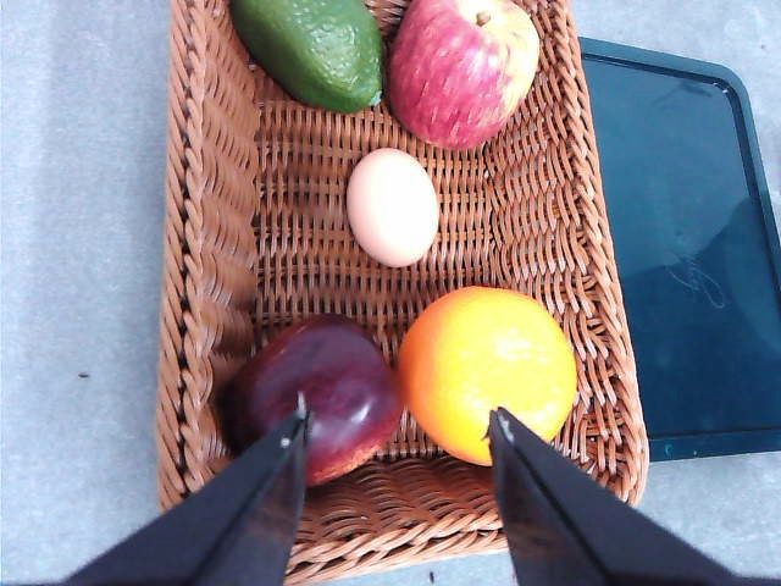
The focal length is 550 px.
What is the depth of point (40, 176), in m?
0.257
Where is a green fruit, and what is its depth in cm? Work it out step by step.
Location: (319, 45)
Opposite edges: (253, 56), (381, 56)
Span in the image = 381 - 253 = 128 px
Real span: about 6.3 cm
Distance from the camera = focal length * real span / span in the image = 550 * 6.3 / 128 = 27.1 cm
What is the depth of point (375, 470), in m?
0.253
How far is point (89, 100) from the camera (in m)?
0.272
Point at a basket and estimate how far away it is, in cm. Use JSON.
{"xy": [264, 255], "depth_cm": 26.8}
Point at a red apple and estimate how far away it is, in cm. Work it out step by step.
Location: (465, 55)
Opposite edges: (388, 74), (533, 74)
Span in the image = 533 - 388 = 145 px
Real span: about 7.0 cm
Distance from the camera = focal length * real span / span in the image = 550 * 7.0 / 145 = 26.6 cm
